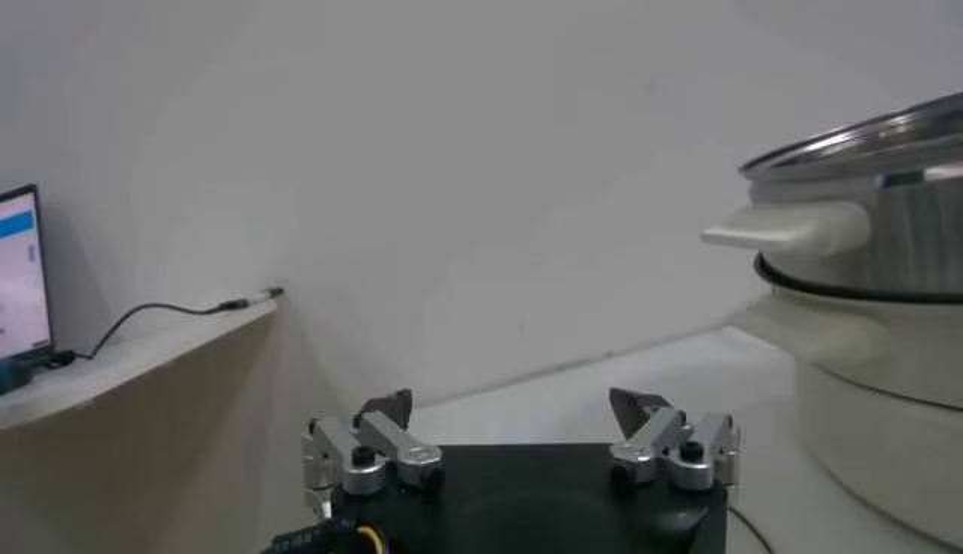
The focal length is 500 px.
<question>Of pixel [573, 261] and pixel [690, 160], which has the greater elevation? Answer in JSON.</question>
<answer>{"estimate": "pixel [690, 160]"}</answer>
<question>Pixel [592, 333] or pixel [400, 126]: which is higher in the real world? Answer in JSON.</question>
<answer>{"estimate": "pixel [400, 126]"}</answer>
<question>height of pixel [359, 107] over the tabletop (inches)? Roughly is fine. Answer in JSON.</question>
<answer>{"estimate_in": 16}</answer>
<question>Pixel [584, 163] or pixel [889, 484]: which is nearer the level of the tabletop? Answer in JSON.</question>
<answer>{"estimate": "pixel [889, 484]"}</answer>
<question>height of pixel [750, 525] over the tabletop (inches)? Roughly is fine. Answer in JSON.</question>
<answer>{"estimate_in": 0}</answer>
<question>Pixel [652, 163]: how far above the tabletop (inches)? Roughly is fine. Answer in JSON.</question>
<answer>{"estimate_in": 9}</answer>
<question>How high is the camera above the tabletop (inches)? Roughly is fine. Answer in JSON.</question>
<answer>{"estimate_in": 10}</answer>
